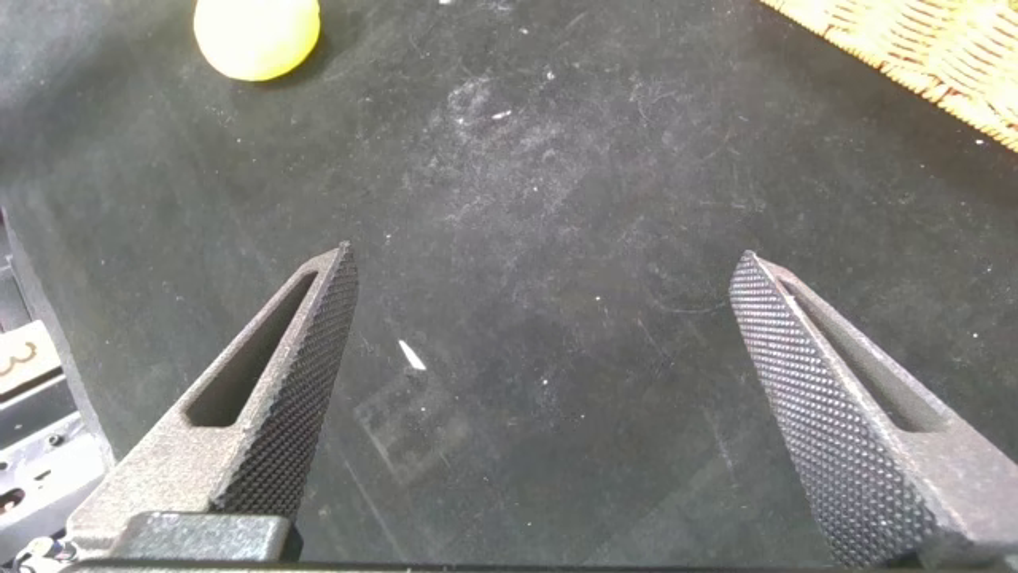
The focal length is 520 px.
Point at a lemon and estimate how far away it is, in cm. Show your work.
Position in the image: (256, 37)
Opposite edges: (198, 41), (317, 41)
Size in pixels = 317 - 198 = 119 px
True size ≈ 7.5 cm
Distance = focal length × true size / size in pixels = 520 × 7.5 / 119 = 32.8 cm
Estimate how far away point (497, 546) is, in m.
0.24
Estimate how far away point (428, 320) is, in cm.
28.4
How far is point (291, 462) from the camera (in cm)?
9.8
